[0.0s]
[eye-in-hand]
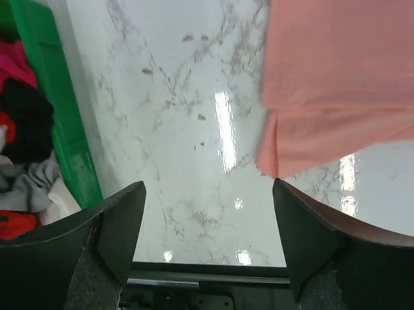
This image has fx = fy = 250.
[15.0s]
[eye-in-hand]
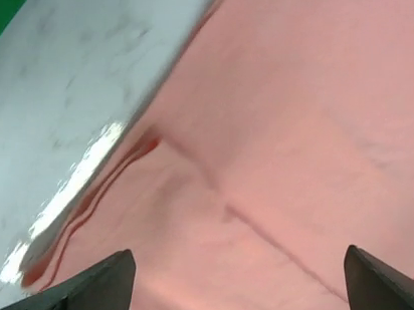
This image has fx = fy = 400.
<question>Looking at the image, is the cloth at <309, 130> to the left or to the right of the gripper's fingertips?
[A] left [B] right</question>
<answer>B</answer>
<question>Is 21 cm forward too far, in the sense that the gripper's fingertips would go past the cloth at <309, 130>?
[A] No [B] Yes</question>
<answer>B</answer>
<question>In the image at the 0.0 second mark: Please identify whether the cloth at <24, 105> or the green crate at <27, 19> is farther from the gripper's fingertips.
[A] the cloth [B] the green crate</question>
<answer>B</answer>
